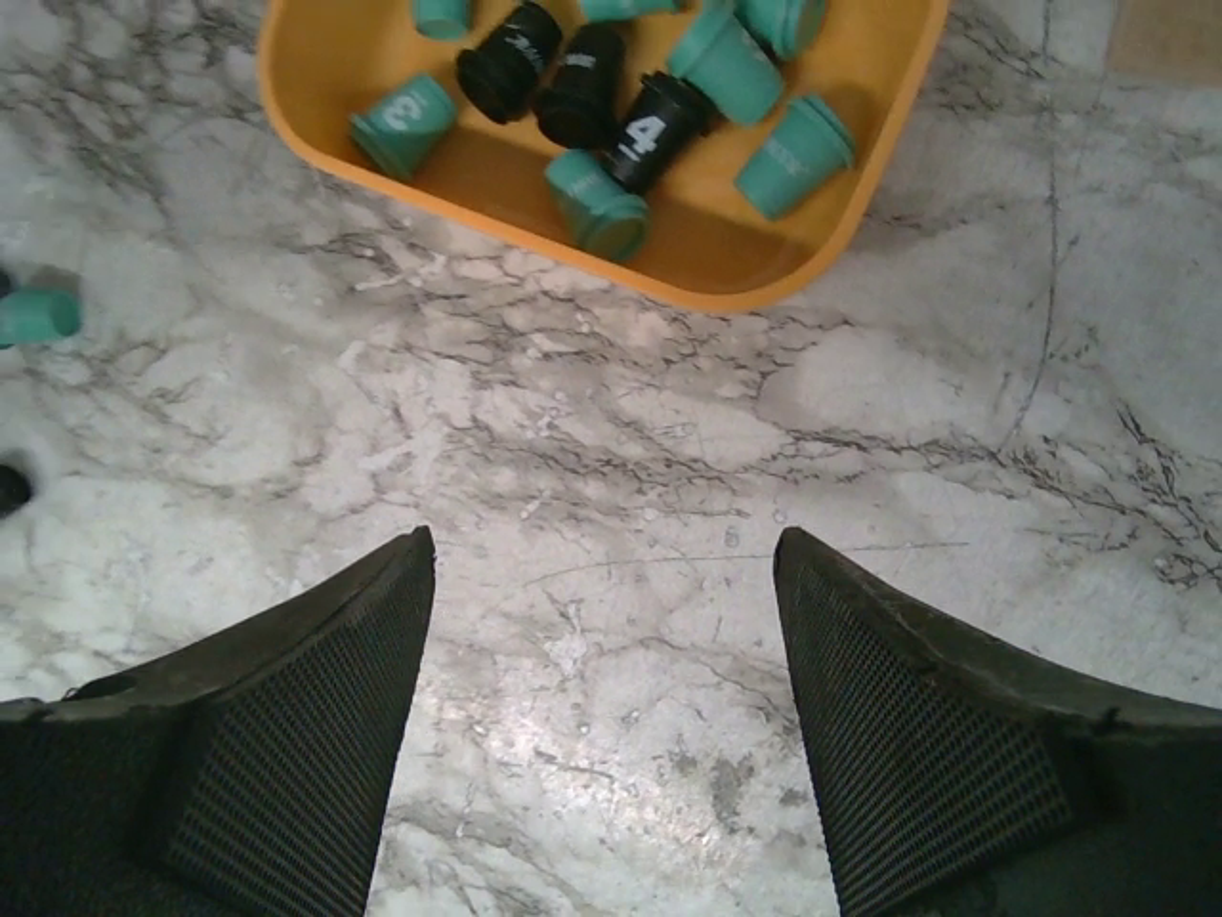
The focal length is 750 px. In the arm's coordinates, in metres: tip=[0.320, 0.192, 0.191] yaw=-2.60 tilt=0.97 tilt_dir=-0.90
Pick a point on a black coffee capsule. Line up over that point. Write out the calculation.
Black coffee capsule: pixel (673, 113)
Spot straight below the gripper: (681, 536)
Error right in the image ≈ 0.003 m
Error up in the image ≈ 0.165 m
Image right, in the arm's axes = (cos(yaw), sin(yaw)) = (cos(-2.60), sin(-2.60)) = (-0.857, -0.516)
Image up, in the arm's axes = (-sin(yaw), cos(yaw)) = (0.516, -0.857)
Move = error right × image right + error up × image up = 0.003 × (-0.857, -0.516) + 0.165 × (0.516, -0.857) = (0.083, -0.143) m
New position = tip + move = (0.320, 0.192) + (0.083, -0.143) = (0.403, 0.049) m
Distance to move = √(0.083² + (-0.143)²) = 0.165 m
Lined up before the move (within 0.02 m)? 0.165 ≥ 0.02, so no
